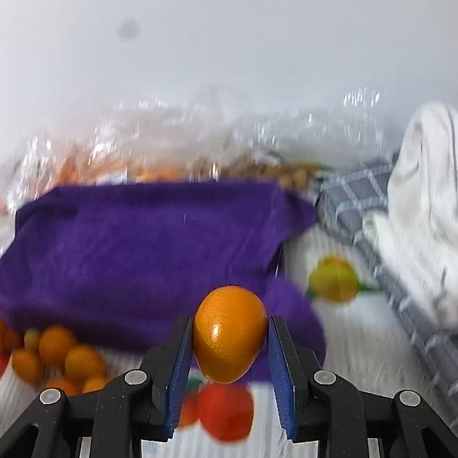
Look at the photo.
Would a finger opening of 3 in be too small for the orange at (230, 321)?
no
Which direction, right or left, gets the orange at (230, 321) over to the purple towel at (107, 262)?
left
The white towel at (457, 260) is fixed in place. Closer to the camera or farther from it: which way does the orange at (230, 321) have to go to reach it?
farther
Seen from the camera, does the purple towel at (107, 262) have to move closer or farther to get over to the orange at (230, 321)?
closer
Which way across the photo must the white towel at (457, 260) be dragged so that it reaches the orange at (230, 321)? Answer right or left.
left
